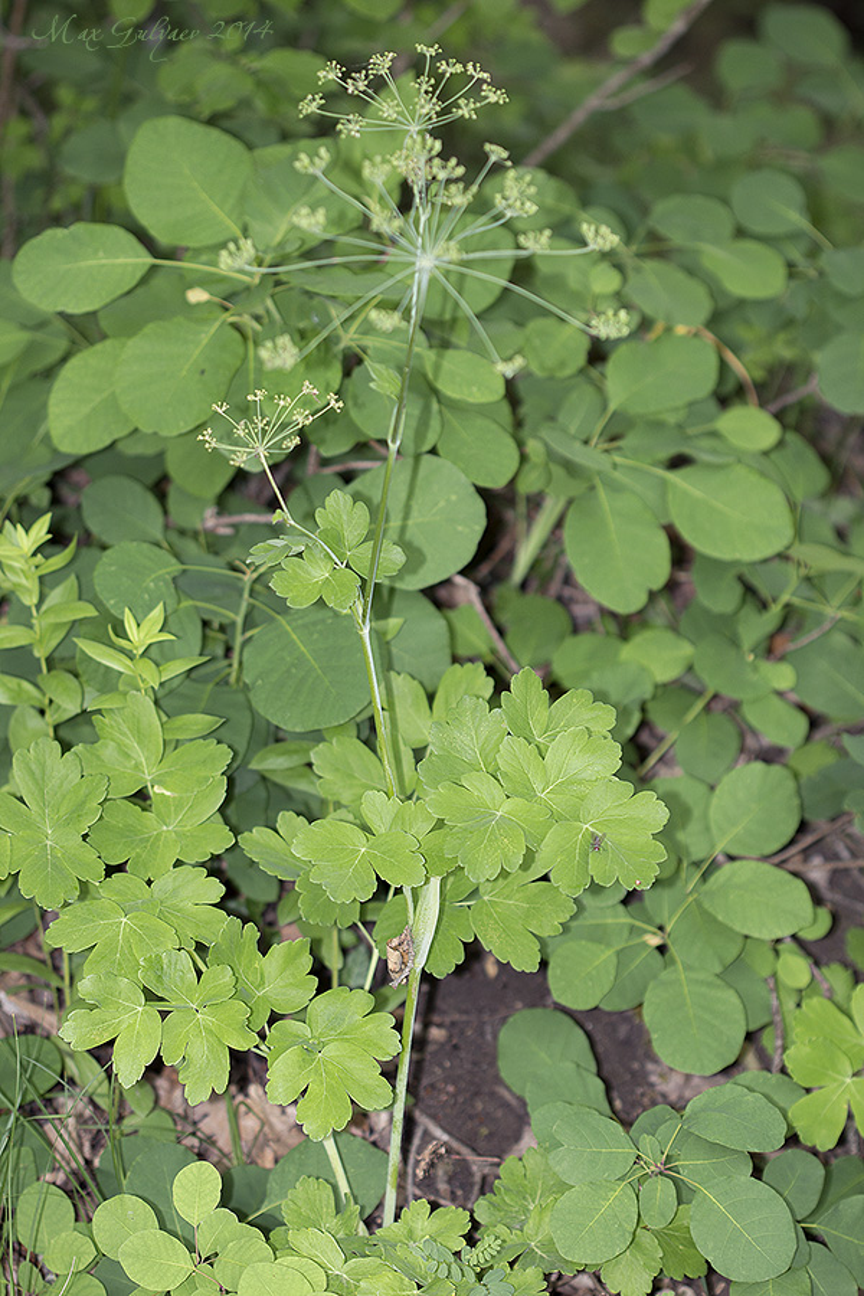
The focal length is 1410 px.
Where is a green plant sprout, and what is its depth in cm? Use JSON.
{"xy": [416, 262], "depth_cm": 69.6}
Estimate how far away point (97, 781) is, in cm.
65.6
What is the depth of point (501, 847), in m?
0.611
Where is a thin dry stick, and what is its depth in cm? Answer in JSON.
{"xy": [487, 622], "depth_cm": 84.0}
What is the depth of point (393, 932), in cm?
65.5
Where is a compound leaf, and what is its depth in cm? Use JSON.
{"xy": [331, 1060], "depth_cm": 60.9}
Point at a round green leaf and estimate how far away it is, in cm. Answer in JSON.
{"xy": [79, 267], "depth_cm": 78.6}
